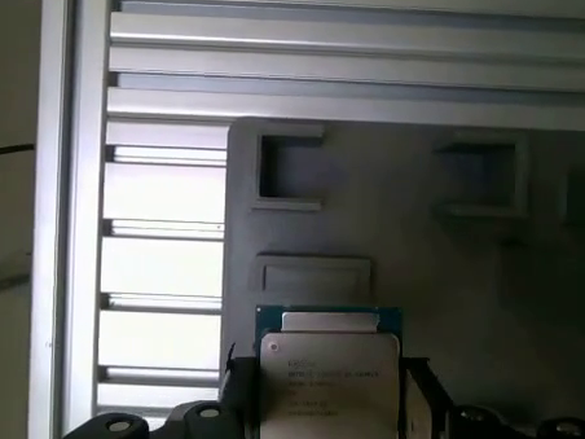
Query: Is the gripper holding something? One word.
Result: Yes
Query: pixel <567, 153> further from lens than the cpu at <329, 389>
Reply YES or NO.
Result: YES
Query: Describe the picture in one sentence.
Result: A black gripper holds a computer processor above a dark grey tray with raised holders, which sits on a silvery slatted metal surface.
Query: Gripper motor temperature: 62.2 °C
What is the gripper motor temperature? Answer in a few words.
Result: 62.2 °C
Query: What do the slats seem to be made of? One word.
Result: Metal
